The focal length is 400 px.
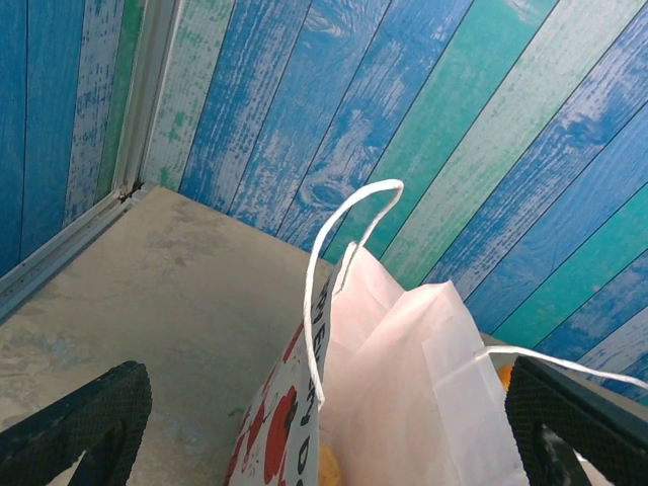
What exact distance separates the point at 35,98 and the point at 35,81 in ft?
0.061

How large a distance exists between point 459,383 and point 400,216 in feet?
1.435

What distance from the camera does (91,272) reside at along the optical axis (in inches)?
19.24

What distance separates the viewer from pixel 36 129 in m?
0.415

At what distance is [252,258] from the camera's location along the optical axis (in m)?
0.641

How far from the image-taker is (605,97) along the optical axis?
55.0cm

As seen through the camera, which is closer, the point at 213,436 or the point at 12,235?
the point at 213,436

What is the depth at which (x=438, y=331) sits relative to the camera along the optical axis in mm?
306

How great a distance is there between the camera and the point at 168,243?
1.920 ft

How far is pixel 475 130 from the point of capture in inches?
23.43

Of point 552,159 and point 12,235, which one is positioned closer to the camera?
point 12,235

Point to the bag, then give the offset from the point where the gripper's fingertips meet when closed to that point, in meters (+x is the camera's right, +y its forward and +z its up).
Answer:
(405, 385), offset (0.065, 0.228, -0.083)

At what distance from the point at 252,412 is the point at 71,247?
13.74 inches

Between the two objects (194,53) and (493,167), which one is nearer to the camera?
(194,53)

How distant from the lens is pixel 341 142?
0.627 metres

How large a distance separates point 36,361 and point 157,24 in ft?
1.455

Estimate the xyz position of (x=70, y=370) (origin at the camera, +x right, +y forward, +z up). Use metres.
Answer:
(-0.258, 0.395, -0.128)

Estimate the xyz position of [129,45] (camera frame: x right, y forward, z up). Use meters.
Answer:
(-0.261, 0.519, 0.263)
